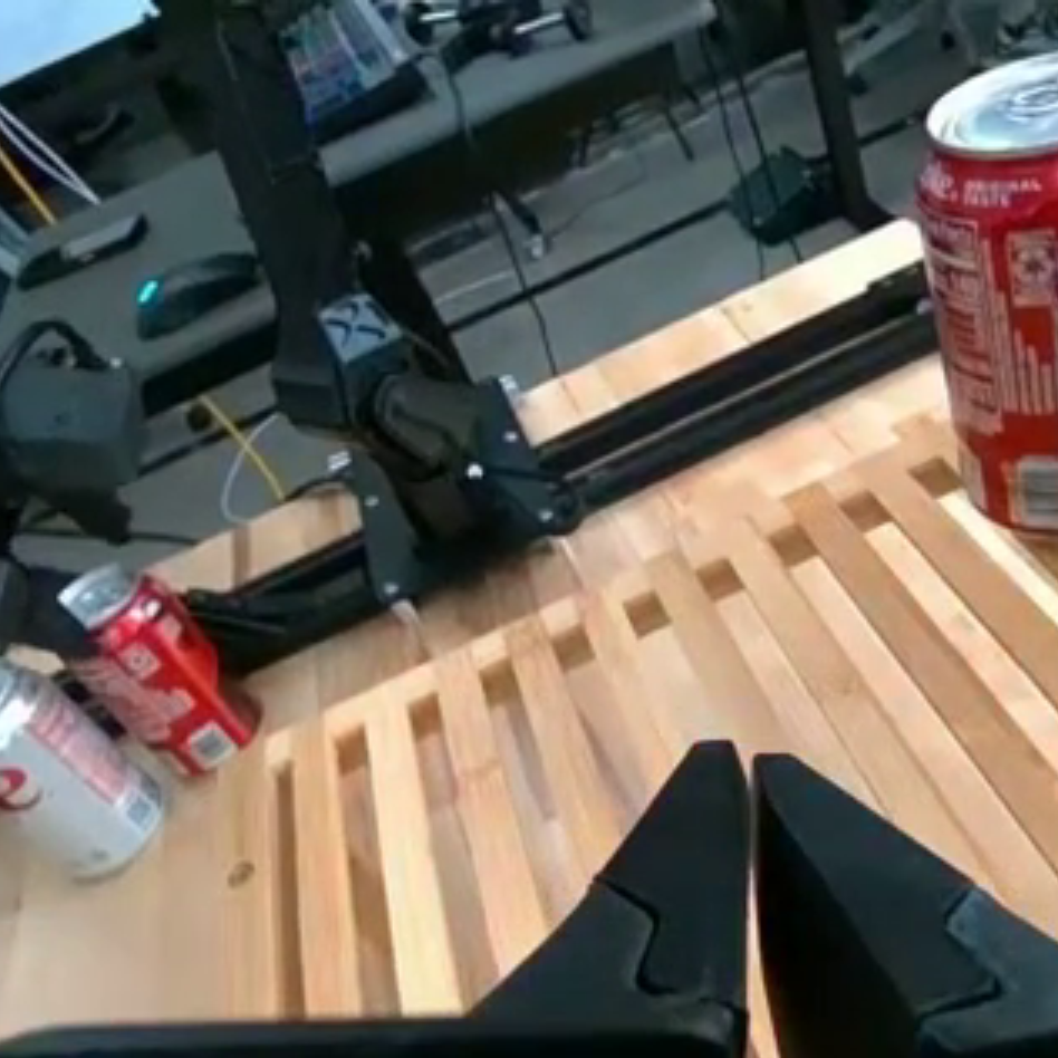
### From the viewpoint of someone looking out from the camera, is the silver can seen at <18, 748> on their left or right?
left

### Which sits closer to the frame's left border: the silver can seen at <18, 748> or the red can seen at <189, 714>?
the silver can

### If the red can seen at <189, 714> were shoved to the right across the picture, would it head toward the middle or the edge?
the middle

